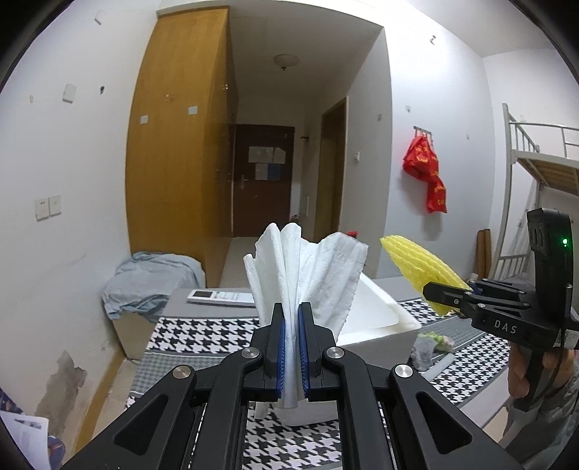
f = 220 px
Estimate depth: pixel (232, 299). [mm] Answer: 549 millimetres
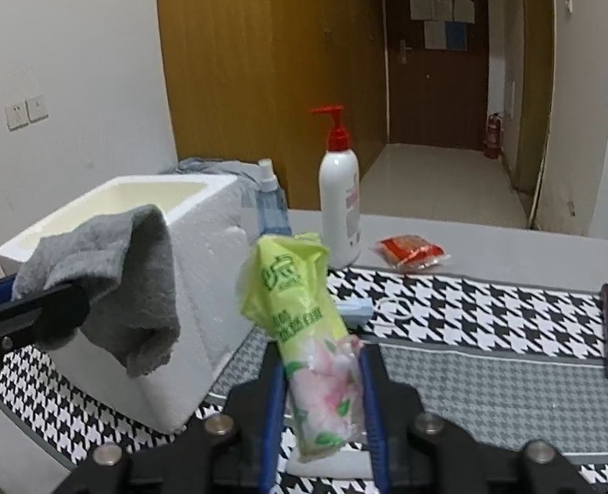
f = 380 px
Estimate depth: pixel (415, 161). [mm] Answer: 3285 millimetres
